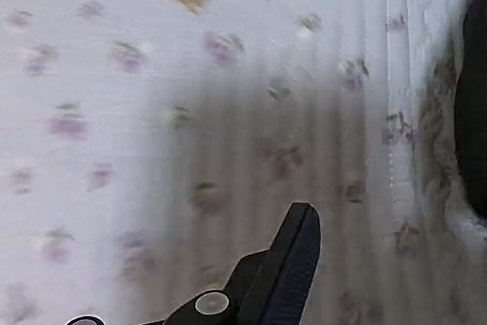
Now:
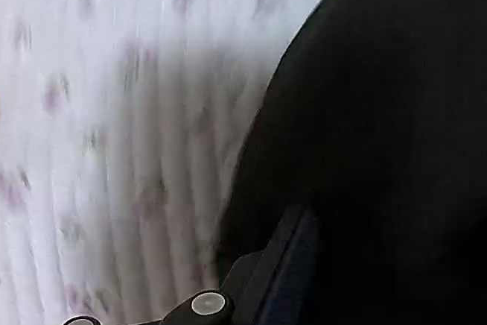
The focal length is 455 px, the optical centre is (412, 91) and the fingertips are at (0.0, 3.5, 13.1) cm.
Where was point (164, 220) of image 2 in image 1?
[362, 94]
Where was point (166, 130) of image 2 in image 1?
[369, 24]
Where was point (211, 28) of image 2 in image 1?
out of view
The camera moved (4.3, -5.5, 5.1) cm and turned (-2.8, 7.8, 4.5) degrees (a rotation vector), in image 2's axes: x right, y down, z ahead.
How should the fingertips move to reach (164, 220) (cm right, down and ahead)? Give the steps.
Match in image 1: (362, 94)
Lens distortion: too large to triangulate
Estimated depth ≈ 14.2 cm
Right of the camera ≈ -9.0 cm
Down from the camera ≈ 4.6 cm
Offset = (right, down, depth) - fingertips = (-9.0, 4.6, 14.2) - (0.0, 3.5, 13.1) = (-9.0, 1.1, 1.1) cm
Is that point where the fingertips would close? no
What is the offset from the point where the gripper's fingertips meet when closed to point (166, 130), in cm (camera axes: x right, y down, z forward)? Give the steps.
Match in image 1: (369, 24)
Lens distortion: too large to triangulate
Estimated depth ≈ 15.5 cm
Right of the camera ≈ -9.4 cm
Down from the camera ≈ 1.5 cm
Offset = (right, down, depth) - fingertips = (-9.4, 1.5, 15.5) - (0.0, 3.5, 13.1) = (-9.4, -2.0, 2.4) cm
Is that point where the fingertips would close? no
